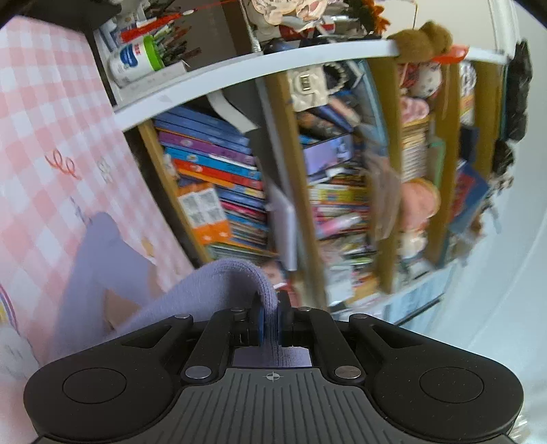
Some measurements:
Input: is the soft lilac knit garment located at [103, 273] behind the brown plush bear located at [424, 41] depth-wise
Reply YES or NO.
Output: NO
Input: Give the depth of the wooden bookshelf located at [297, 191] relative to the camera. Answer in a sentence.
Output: The wooden bookshelf located at [297, 191] appears at a camera distance of 65.0 cm.
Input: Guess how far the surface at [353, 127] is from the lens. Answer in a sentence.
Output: From the lens, the surface at [353, 127] is about 59.4 cm away.
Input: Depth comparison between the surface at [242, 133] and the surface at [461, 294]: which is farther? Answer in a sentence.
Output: Looking at the surface at [242, 133] and the surface at [461, 294], the one further back is the surface at [461, 294].
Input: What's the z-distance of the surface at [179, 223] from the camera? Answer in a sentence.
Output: The surface at [179, 223] lies at roughly 59.9 cm from the camera.
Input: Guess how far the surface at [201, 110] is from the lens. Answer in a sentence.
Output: The estimated depth of the surface at [201, 110] from the camera is 50.3 cm.
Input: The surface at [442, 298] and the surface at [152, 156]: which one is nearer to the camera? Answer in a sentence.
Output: Of the surface at [442, 298] and the surface at [152, 156], the shallower in depth is the surface at [152, 156].
